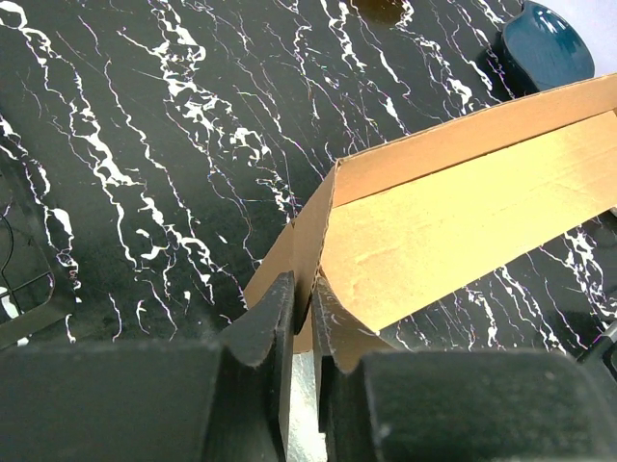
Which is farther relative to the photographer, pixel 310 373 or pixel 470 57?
pixel 470 57

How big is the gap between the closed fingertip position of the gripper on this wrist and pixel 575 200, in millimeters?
200

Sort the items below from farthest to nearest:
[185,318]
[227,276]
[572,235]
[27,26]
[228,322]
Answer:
[572,235] > [27,26] > [227,276] > [185,318] > [228,322]

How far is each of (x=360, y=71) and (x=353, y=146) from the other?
114mm

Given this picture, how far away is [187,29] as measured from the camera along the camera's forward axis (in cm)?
41.6

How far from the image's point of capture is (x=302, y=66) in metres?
0.444

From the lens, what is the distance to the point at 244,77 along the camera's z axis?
0.416 metres

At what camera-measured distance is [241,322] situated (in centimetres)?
9.3

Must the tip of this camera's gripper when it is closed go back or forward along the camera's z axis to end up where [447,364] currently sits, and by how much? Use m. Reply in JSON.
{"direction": "back", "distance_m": 0.116}

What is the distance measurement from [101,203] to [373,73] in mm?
349

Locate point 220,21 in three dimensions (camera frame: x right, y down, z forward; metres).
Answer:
(-0.104, -0.248, 0.433)

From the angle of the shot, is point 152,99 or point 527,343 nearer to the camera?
point 152,99

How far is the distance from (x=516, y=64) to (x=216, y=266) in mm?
493

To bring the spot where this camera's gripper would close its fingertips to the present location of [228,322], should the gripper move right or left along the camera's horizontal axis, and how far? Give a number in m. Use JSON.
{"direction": "left", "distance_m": 0.018}

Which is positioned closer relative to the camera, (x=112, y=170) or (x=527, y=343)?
(x=112, y=170)

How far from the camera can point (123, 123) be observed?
358 mm

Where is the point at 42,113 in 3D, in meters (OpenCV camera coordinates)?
(-0.244, -0.111, 0.340)

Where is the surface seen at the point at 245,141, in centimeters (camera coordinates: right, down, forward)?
(-6.7, -9.7, 38.9)

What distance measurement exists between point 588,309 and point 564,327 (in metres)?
0.049

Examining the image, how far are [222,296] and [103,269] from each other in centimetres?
10.0

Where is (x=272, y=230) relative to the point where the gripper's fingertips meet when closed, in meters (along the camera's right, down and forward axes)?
(-0.034, -0.023, 0.215)

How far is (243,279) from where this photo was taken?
1.115ft

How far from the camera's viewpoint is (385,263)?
180mm

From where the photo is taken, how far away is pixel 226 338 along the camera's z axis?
84 millimetres

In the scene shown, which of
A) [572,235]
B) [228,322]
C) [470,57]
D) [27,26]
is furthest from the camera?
[470,57]

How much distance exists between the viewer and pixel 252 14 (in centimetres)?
45.0

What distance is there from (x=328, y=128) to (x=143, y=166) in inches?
7.86
